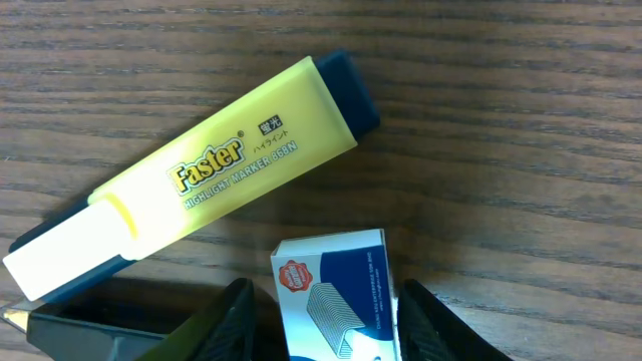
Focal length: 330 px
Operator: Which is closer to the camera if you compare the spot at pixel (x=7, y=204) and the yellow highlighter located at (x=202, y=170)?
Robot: The yellow highlighter located at (x=202, y=170)
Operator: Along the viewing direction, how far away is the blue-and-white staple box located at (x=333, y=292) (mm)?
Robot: ~86 mm
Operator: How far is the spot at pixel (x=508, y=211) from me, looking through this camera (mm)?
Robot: ~93 mm
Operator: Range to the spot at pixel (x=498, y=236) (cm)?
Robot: ~9.4 cm
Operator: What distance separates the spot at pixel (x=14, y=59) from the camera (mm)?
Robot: ~100 mm
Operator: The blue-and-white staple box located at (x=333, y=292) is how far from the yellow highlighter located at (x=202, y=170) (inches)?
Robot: ~1.9 in
